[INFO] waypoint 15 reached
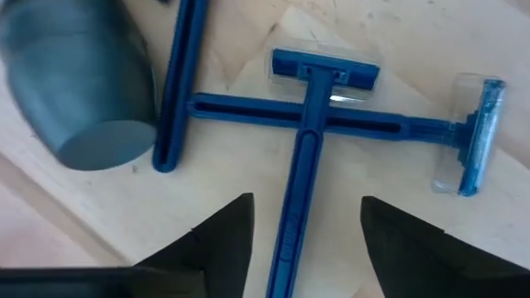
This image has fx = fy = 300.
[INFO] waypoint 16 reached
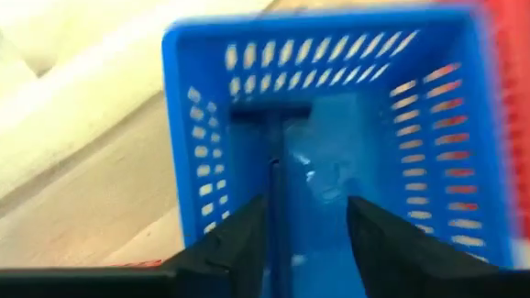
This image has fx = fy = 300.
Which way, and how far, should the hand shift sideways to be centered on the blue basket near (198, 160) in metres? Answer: From here, 0.04 m to the left.
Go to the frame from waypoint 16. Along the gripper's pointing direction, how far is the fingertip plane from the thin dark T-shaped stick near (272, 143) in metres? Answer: About 0.05 m.
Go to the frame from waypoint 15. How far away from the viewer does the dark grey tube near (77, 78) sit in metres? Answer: Roughly 0.11 m.
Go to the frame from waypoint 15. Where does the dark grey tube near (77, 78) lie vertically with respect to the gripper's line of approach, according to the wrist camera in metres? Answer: Move 0.04 m up.
